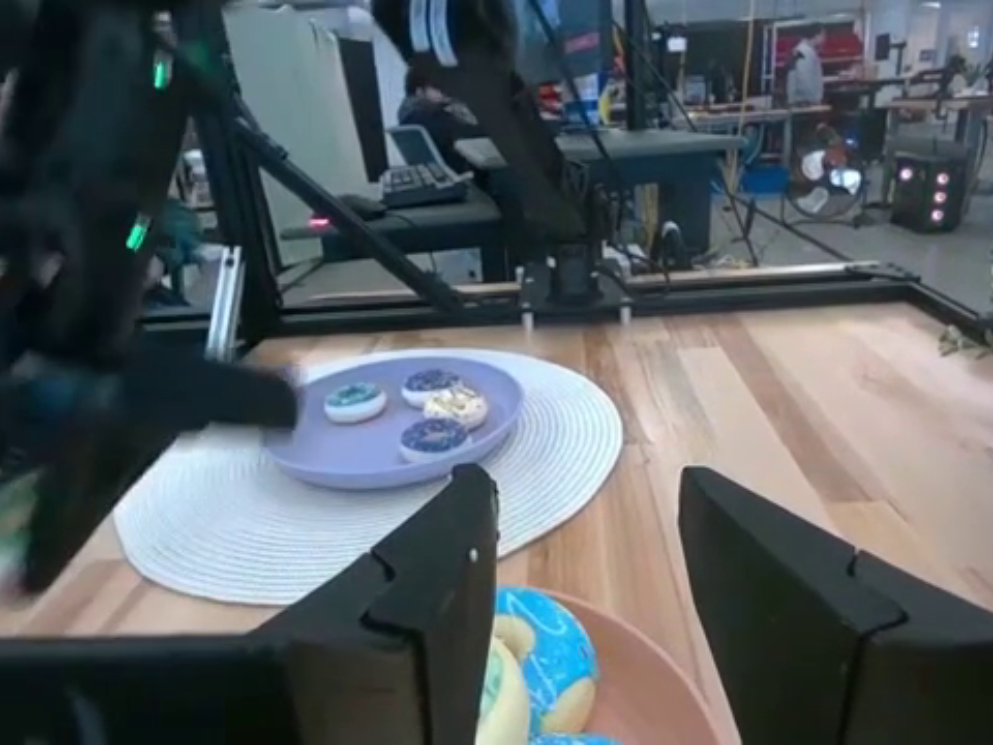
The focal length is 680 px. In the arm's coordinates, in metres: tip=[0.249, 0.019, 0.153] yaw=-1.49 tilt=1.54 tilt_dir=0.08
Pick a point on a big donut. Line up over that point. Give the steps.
Big donut: pixel (538, 630)
Where the gripper would land: below the image
Gap right in the image ≈ -0.010 m
Gap up in the image ≈ 0.117 m
Image right, in the arm's axes = (cos(yaw), sin(yaw)) = (cos(-1.49), sin(-1.49)) = (0.081, -0.997)
Image up, in the arm's axes = (-sin(yaw), cos(yaw)) = (0.997, 0.081)
Move = gap right × image right + gap up × image up = -0.010 × (0.081, -0.997) + 0.117 × (0.997, 0.081) = (0.116, 0.019) m
Goal = tip + move = (0.249, 0.019) + (0.116, 0.019) = (0.365, 0.038) m
Distance to move = √(0.116² + 0.019²) = 0.118 m
Lined up to begin with (within 0.02 m)? 0.118 ≥ 0.02, so no
